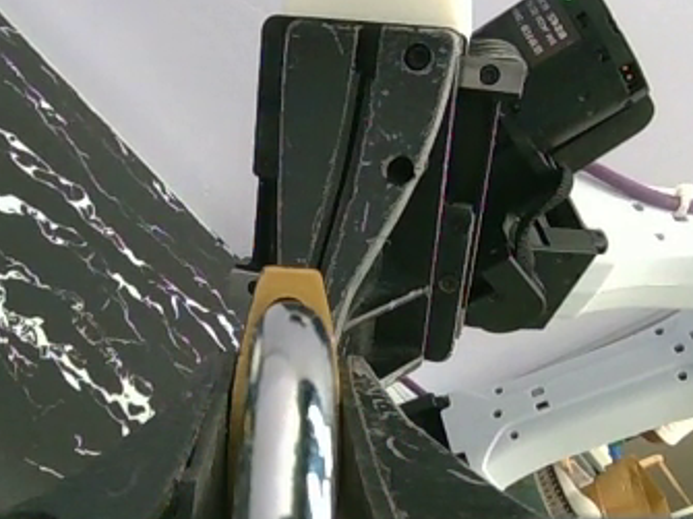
(1) What's the camera depth reading for the spot at pixel (x=240, y=203)?
Options: 77.8 cm | 55.4 cm | 109.4 cm | 153.8 cm
Solution: 77.8 cm
(2) What's the camera depth reading for the spot at pixel (x=410, y=178)?
Options: 103.1 cm | 48.1 cm | 22.4 cm
Solution: 22.4 cm
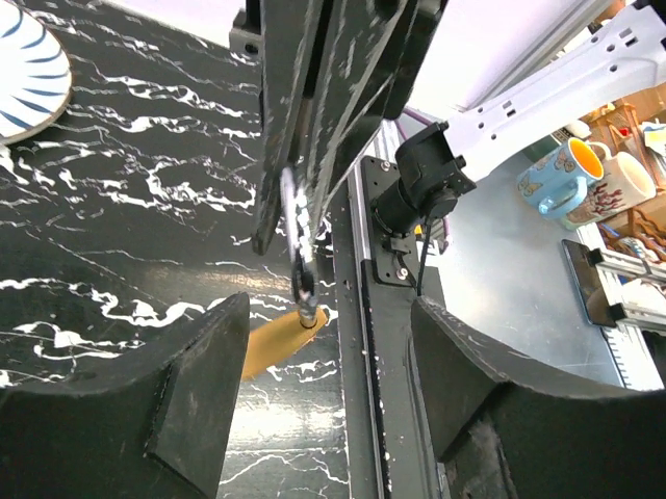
(3) What's the camera depth reading for the spot at pixel (x=351, y=317)?
Options: 101.2 cm | 47.4 cm
Solution: 47.4 cm
(4) What's the camera depth reading for the spot at pixel (x=572, y=355)?
Options: 62.2 cm | 31.0 cm | 15.4 cm | 125.0 cm
Solution: 62.2 cm
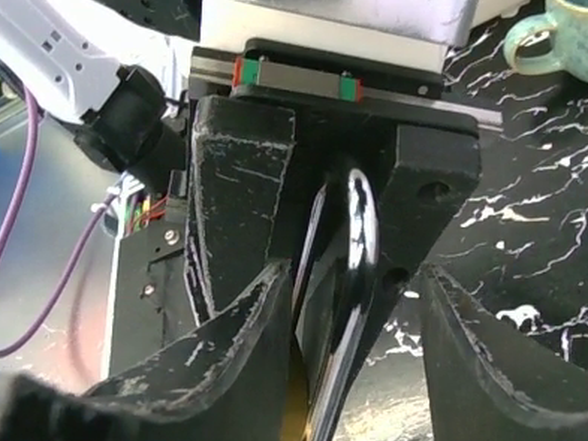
(5) What's the camera depth reading for the spot at pixel (x=132, y=355)?
Options: 108.8 cm | 54.3 cm
Solution: 54.3 cm
(6) What's the camera depth reading for the spot at pixel (x=109, y=213)?
Options: 67.4 cm | 45.4 cm
Solution: 67.4 cm
